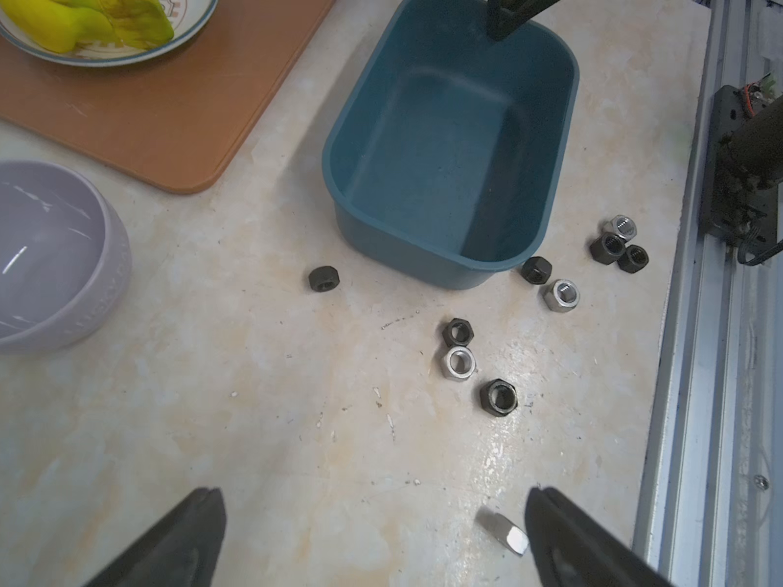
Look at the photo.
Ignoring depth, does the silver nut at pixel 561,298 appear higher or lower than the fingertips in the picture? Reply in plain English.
In the picture, the silver nut at pixel 561,298 appears higher than the fingertips.
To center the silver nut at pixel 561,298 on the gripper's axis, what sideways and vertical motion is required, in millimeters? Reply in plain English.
The in-plane displacement from the gripper axis to the silver nut at pixel 561,298 amounts to 168 mm right and 30 mm down.
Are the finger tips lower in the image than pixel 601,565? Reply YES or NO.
NO.
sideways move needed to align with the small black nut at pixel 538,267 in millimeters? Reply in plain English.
The lateral shift required before the jaws line up with the small black nut at pixel 538,267 is 143 mm right.
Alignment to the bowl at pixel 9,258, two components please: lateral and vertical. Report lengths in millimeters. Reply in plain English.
Getting the TCP in line with the bowl at pixel 9,258 takes 236 mm left and 19 mm up.
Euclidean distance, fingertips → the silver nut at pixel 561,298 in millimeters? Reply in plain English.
Distance from the fingertips to the silver nut at pixel 561,298: 259 mm.
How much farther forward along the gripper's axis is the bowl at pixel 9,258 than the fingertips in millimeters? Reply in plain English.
The forward offset of the bowl at pixel 9,258 from the gripper's fingertips along the gripper's axis is 148 mm.
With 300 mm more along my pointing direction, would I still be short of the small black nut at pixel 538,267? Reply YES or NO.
NO
